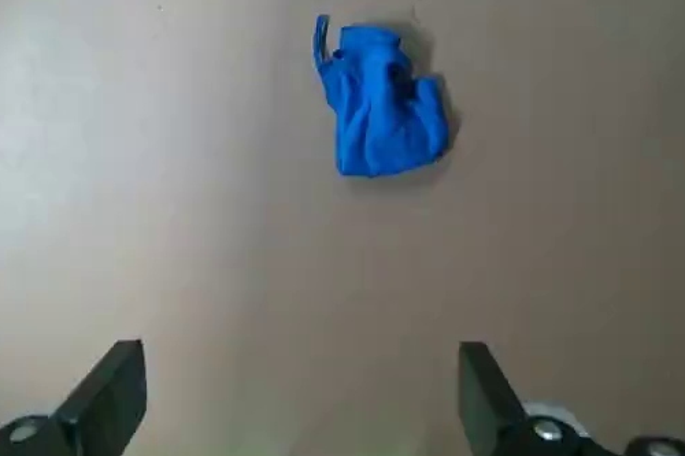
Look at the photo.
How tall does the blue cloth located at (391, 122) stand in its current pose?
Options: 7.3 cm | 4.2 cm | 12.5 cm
4.2 cm
